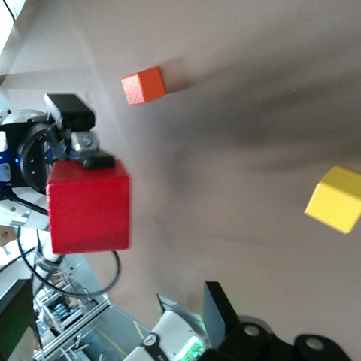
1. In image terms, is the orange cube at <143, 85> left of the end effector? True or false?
false
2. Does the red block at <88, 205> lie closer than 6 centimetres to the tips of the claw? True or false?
false
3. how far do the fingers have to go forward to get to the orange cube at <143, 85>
about 0.343 metres
